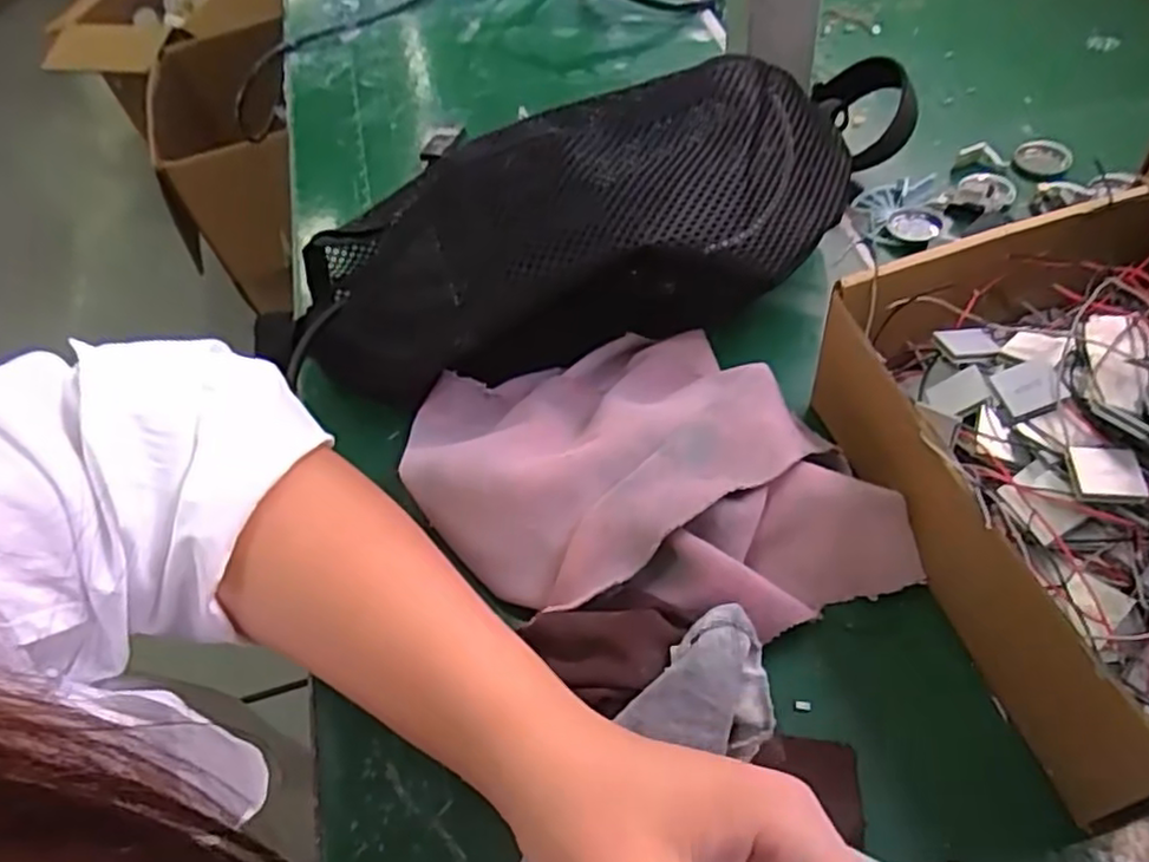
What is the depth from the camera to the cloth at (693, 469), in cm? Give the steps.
Edges: (399, 462), (914, 535)
True size across the view ≈ 21.0 cm
Size in pixels = sqrt((914 - 399)^2 + (535 - 462)^2) = 520 px
Focal length ≈ 760 px
Depth = focal length * true size / size in pixels = 760 * 21.0 / 520 = 30.7 cm
